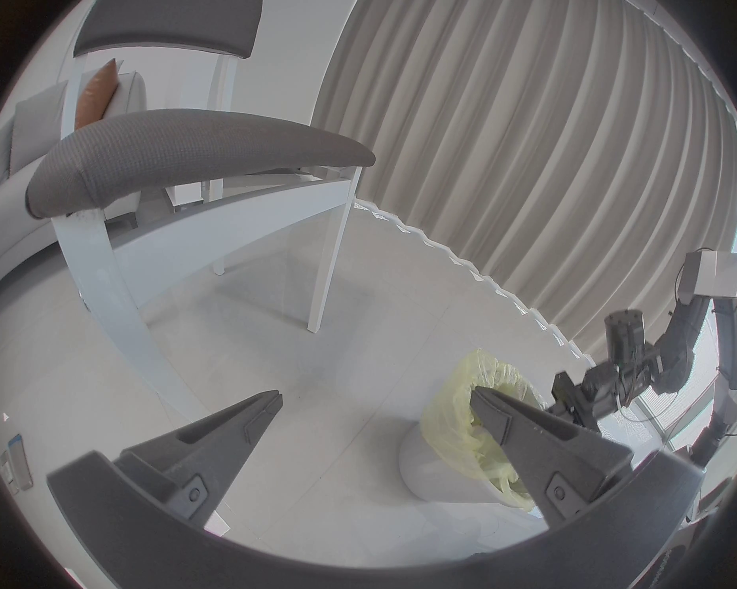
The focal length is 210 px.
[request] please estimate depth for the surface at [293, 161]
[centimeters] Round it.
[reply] Approx. 13 centimetres
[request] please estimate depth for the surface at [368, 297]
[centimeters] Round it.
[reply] Approx. 73 centimetres
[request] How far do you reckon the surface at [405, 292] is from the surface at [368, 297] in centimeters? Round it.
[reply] Approx. 18 centimetres
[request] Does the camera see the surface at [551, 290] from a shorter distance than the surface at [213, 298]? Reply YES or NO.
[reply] NO
